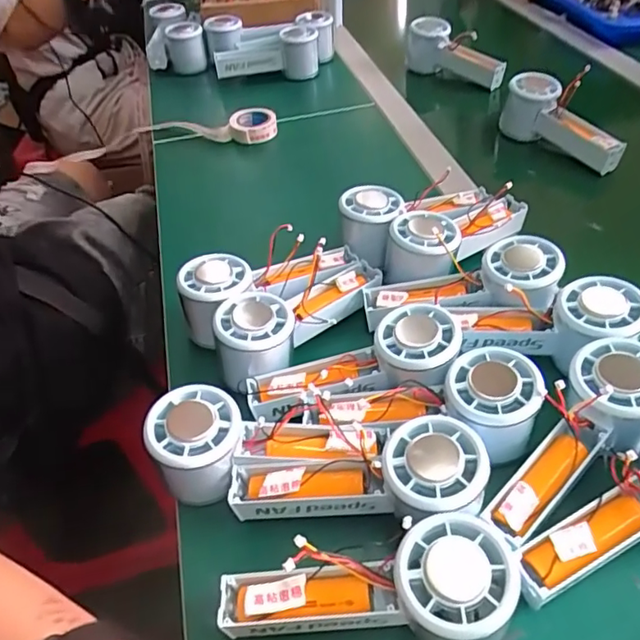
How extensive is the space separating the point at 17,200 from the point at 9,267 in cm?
34.0

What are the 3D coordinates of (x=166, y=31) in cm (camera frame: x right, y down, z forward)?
(-23.3, -43.7, 83.4)

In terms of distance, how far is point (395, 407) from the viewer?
1.174 ft

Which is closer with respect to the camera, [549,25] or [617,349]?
[617,349]

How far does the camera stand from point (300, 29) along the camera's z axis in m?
0.78

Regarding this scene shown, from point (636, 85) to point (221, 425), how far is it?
0.92 meters

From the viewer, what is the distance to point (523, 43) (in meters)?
0.97

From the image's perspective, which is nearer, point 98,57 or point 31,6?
point 31,6

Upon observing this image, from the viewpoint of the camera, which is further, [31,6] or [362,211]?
[31,6]

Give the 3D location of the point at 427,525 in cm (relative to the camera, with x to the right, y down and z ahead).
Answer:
(5.5, 10.6, 28.3)

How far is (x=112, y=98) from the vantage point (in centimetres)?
121.4

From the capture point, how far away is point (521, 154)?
2.152ft

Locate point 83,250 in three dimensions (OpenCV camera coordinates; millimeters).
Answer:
(-260, -76, 605)

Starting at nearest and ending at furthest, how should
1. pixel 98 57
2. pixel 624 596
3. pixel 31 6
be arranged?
1. pixel 624 596
2. pixel 31 6
3. pixel 98 57

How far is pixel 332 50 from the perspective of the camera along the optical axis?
816 mm

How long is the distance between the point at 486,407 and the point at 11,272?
0.44 m

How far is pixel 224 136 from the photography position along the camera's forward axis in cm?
68.9

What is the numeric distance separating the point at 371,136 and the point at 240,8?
33.0cm

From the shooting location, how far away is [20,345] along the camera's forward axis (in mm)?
505

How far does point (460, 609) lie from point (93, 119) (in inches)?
50.21

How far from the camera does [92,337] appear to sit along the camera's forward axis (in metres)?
0.56

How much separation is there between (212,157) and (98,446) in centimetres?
41.1

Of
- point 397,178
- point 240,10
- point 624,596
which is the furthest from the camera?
point 240,10
